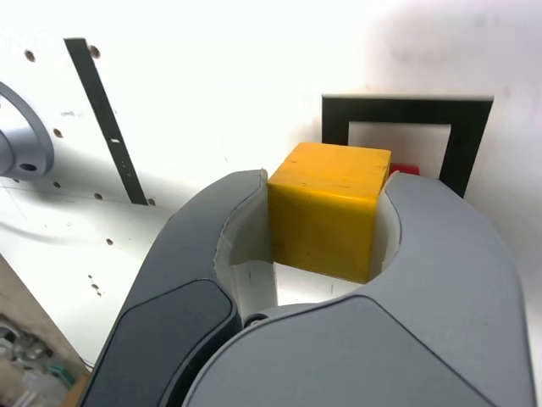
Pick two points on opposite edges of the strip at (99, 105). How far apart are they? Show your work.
Real size ≈ 14.8 cm
Opposite edges: (74, 38), (137, 203)
Size in pixels = √((137 - 74)² + (203 - 38)²) = 177 px
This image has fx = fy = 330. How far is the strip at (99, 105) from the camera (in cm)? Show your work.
Distance = focal length · real size / size in pixels = 330 · 14.8 / 177 = 27.6 cm
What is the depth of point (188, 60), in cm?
22.4
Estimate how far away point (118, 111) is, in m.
0.267
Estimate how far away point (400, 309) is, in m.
0.061
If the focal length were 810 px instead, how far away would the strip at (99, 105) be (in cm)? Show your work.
Distance = focal length · real size / size in pixels = 810 · 14.8 / 177 = 67.7 cm
